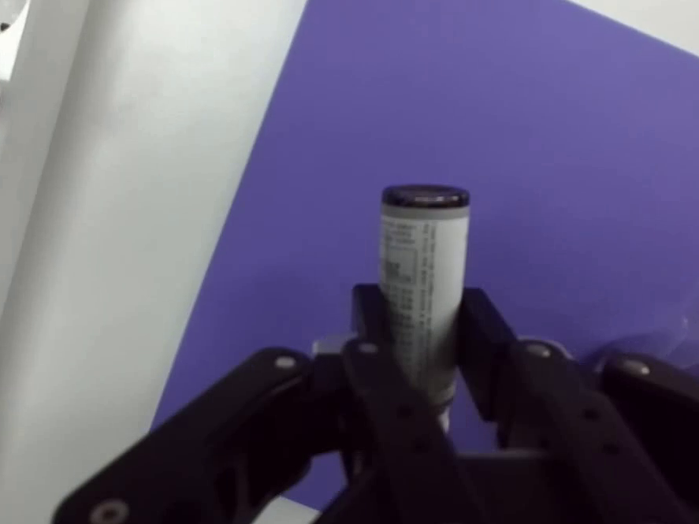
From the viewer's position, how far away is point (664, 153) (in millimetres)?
258

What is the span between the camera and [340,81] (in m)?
0.249

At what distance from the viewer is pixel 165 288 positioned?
267mm

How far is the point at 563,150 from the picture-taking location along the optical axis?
0.257m

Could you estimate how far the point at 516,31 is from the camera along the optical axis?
0.247 meters

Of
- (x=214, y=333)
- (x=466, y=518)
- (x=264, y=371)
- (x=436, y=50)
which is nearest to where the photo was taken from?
(x=466, y=518)

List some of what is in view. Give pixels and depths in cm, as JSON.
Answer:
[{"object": "bottle label", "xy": [422, 276], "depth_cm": 15.5}]

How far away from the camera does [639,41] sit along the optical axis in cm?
24.8

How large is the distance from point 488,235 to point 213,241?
0.408 feet

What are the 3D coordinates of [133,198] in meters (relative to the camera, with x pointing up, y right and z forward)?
(0.029, -0.098, 0.258)

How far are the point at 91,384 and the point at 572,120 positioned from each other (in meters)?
0.254

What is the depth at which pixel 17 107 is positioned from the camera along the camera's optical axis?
21.7 cm

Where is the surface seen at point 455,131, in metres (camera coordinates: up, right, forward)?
(0.057, 0.046, 0.254)

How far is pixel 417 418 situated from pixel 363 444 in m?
0.012

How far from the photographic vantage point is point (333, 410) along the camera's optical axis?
0.121 metres

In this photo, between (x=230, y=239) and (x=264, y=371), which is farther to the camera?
(x=230, y=239)

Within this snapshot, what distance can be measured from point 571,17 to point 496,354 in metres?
0.175

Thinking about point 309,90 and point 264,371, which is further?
point 309,90
